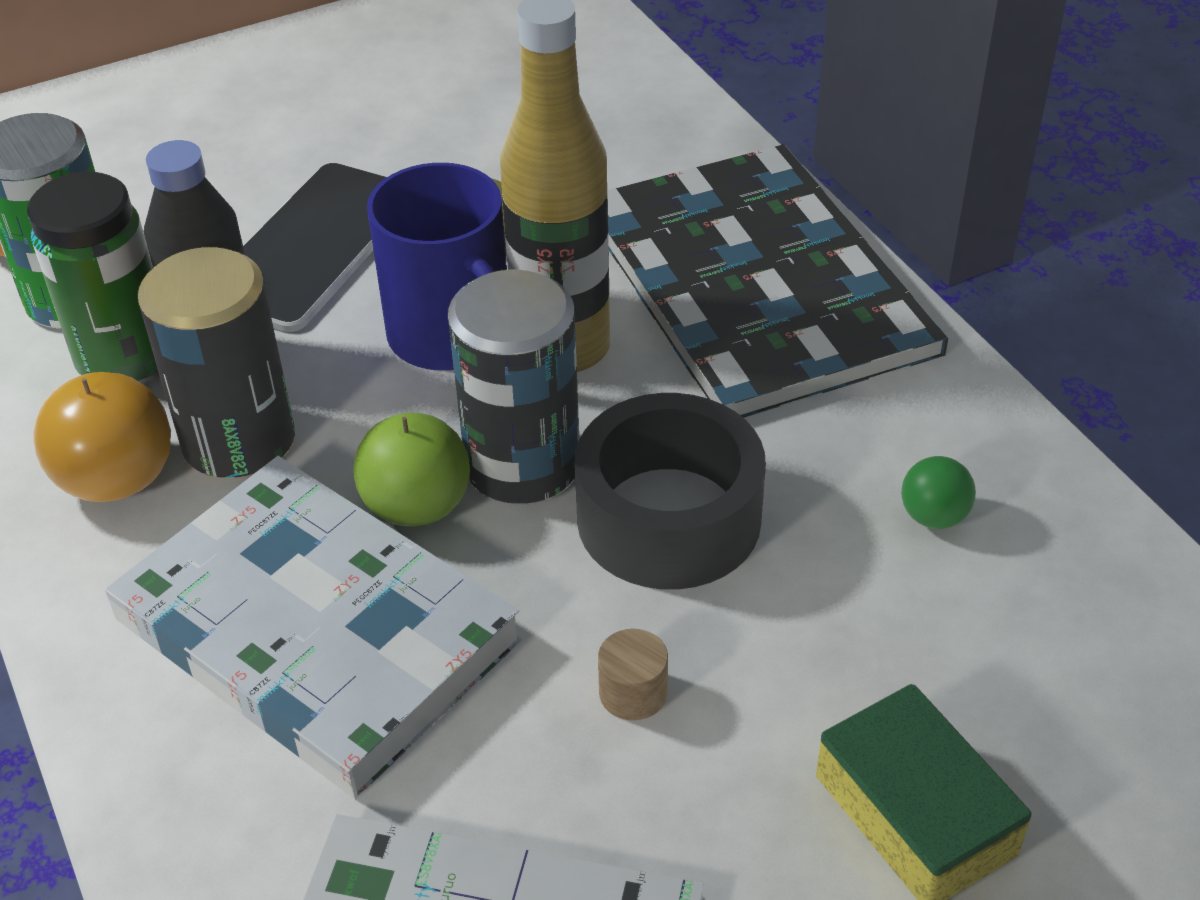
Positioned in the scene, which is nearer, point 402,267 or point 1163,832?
point 1163,832

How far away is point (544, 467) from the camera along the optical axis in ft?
2.94

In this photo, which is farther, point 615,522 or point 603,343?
point 603,343

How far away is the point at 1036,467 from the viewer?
93.2cm

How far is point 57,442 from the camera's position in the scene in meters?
0.88

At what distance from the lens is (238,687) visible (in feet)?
2.64

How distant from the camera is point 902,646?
33.25 inches

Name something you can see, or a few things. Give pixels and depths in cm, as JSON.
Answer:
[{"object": "phone", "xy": [314, 243], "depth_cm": 107.4}, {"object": "book", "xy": [764, 282], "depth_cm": 102.7}]

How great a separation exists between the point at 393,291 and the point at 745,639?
0.980 feet

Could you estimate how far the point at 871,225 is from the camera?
2.19 meters

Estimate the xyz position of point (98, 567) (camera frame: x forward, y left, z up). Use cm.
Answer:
(89.2, 27.3, -6.4)

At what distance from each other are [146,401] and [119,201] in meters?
0.12

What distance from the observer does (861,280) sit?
1026 millimetres

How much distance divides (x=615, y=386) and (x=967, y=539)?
229 mm

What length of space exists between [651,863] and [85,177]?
50.5cm

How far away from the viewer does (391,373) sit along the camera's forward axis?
3.271 ft

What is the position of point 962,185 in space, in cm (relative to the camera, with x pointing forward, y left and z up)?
(199.0, -44.1, 32.2)
